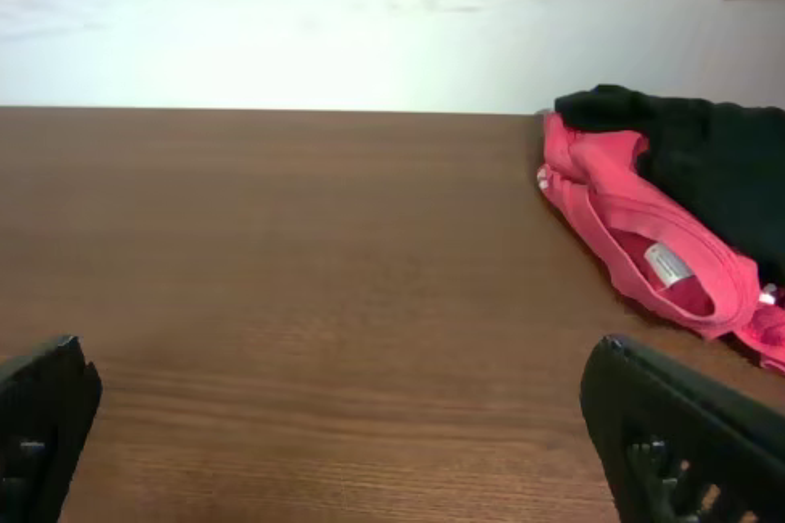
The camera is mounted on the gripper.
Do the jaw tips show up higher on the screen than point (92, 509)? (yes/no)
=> yes
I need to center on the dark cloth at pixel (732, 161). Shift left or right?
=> right
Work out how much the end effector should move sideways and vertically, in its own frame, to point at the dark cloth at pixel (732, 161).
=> 271 mm right, 33 mm down
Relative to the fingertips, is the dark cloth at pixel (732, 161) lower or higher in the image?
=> higher
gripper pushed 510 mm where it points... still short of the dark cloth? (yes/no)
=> no
